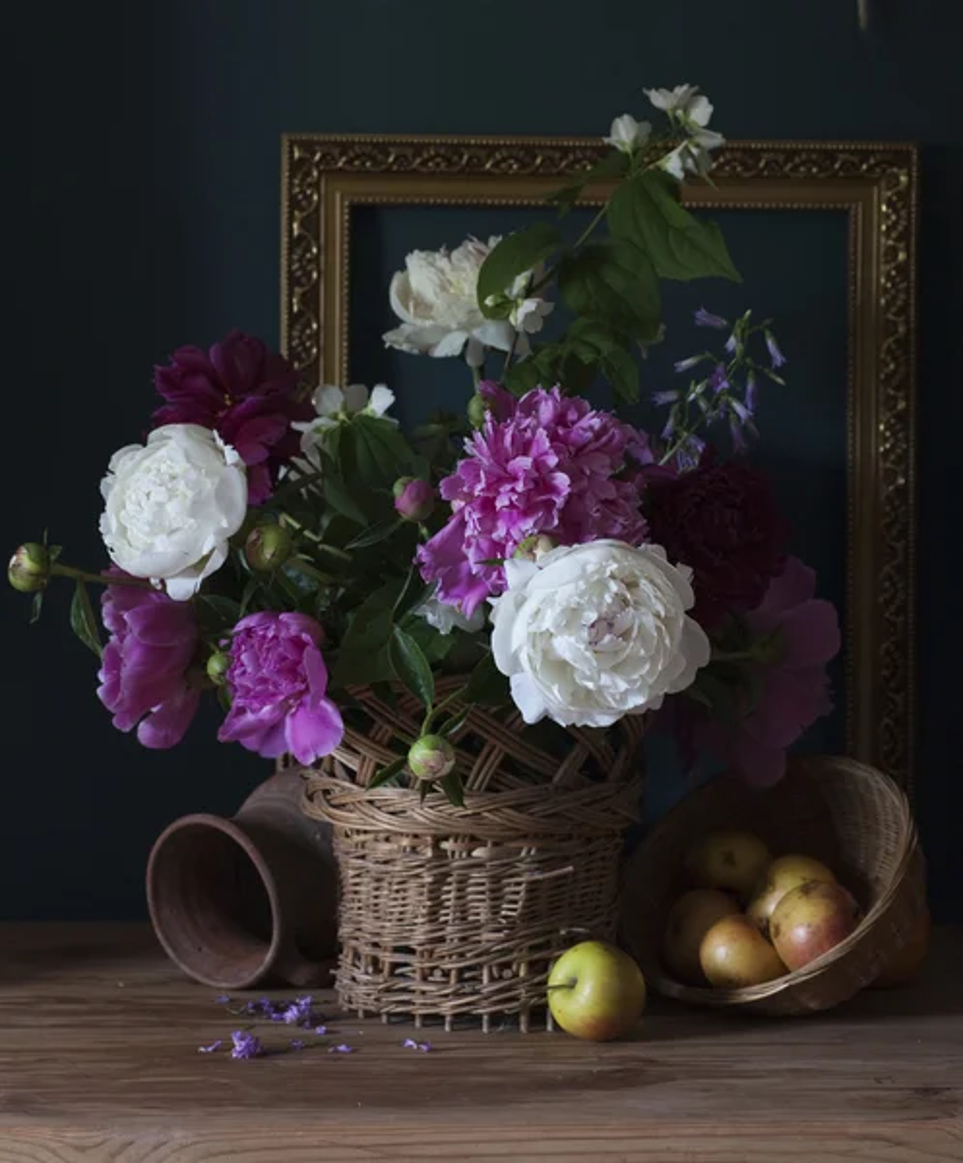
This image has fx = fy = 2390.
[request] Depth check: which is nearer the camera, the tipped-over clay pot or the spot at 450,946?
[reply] The closer one is the spot at 450,946.
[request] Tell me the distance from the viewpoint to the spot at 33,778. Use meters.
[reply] The spot at 33,778 sits about 2.06 m away.
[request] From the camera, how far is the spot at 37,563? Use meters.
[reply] About 1.60 m.
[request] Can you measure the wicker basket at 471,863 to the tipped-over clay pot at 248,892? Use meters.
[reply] ~0.33 m
